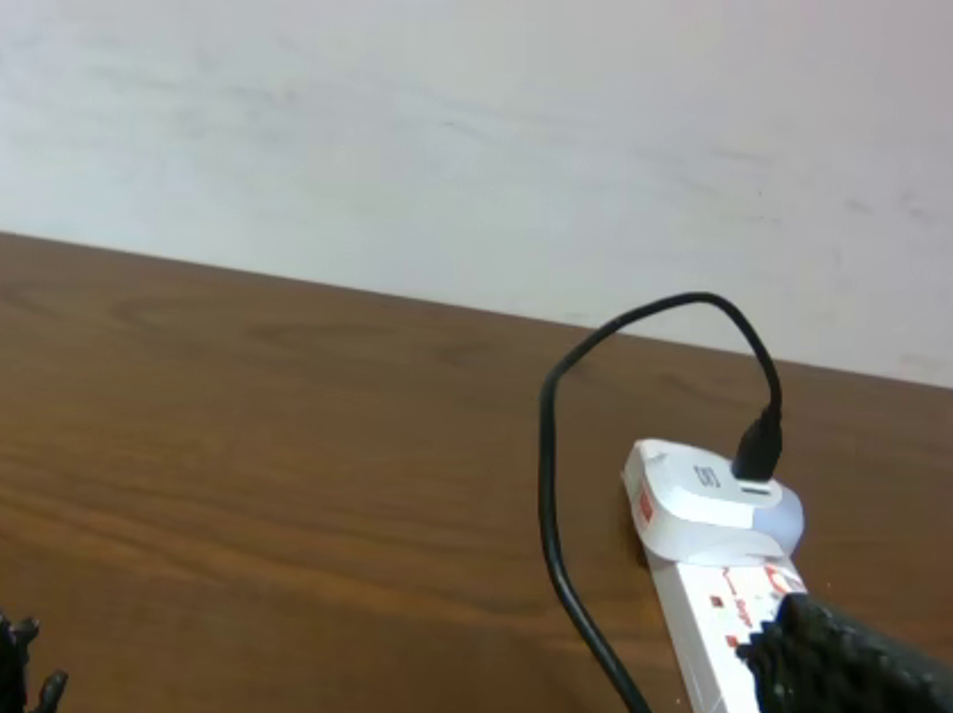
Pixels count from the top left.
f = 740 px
If the camera had to face away from the socket seen at (723, 661), which way would it rotate, right or left? Answer: Left.
Quick one, camera's view: which side of the white adapter seen at (712, 495) is closer to the gripper, right or left? Answer: Left.
